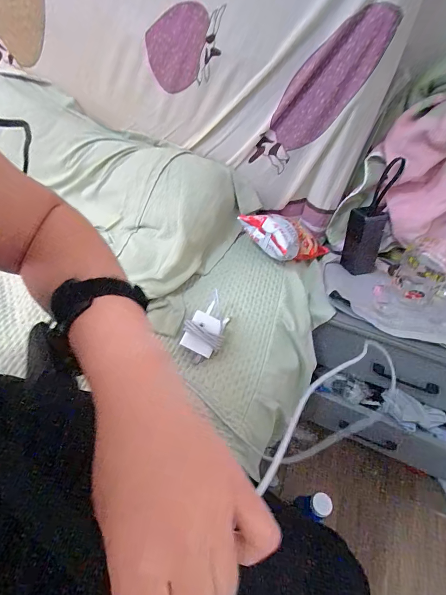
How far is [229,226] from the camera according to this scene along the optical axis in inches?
25.18

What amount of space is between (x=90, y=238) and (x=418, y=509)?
1.021m

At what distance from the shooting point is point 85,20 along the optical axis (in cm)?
61.3

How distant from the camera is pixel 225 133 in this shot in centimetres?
65.3

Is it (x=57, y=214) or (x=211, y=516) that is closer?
(x=211, y=516)

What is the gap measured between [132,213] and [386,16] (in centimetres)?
49.1

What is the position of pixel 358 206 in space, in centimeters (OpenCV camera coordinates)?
(27.4, -18.4, 66.8)

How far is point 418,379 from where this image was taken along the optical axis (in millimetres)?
658

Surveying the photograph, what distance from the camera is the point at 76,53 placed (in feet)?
2.164

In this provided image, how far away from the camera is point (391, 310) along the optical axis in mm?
632

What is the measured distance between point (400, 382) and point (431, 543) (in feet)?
1.548

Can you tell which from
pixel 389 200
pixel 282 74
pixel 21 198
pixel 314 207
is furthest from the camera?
pixel 314 207

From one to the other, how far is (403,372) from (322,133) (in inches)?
19.07

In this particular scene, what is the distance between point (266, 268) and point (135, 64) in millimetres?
456

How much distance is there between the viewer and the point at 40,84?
713 millimetres

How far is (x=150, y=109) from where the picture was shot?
0.674m

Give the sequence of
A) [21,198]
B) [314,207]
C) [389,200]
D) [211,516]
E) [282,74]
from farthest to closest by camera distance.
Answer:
[314,207], [389,200], [282,74], [21,198], [211,516]

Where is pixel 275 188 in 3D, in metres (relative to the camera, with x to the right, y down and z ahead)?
(0.112, -0.233, 0.705)

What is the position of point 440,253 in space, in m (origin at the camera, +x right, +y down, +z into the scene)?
(0.403, -0.082, 0.612)

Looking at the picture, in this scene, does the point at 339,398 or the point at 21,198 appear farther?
the point at 339,398

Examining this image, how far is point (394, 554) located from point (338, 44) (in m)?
1.073

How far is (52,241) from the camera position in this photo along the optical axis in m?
0.284
